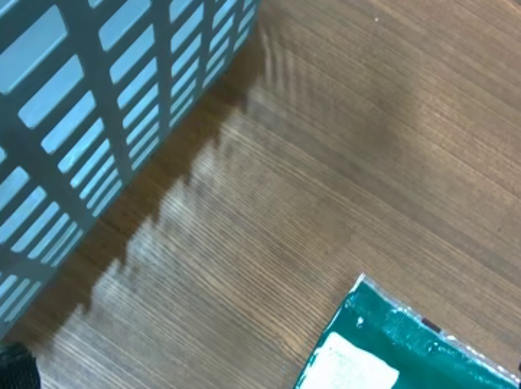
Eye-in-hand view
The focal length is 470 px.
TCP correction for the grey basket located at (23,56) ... Left by 0.07 m; up by 0.05 m
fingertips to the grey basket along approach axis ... 0.06 m
